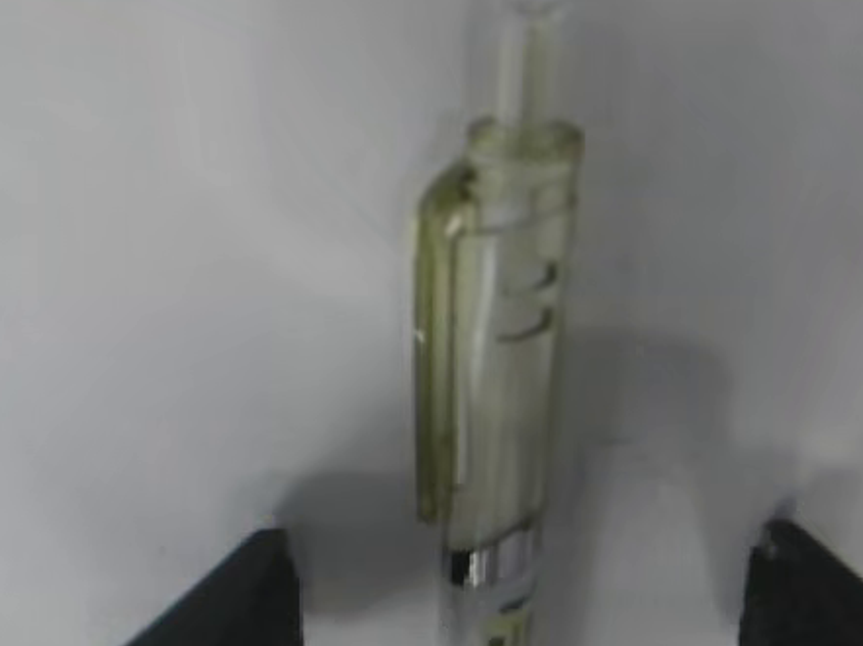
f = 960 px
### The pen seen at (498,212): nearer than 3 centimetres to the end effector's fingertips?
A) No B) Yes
A

